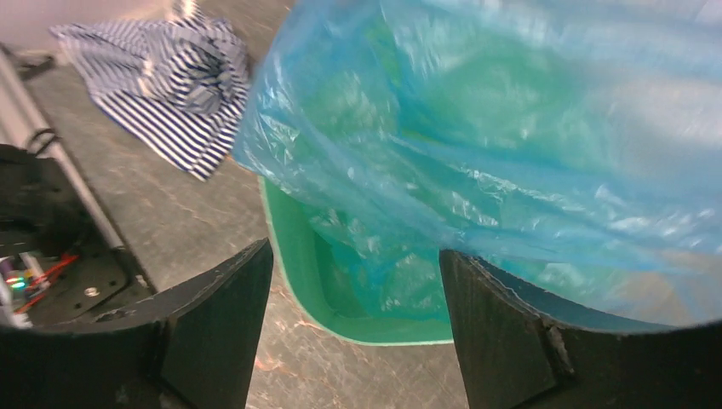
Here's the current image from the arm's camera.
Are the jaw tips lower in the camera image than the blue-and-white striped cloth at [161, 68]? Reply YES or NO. YES
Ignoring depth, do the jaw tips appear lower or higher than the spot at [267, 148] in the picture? lower
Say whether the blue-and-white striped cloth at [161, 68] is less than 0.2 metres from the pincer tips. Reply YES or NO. NO
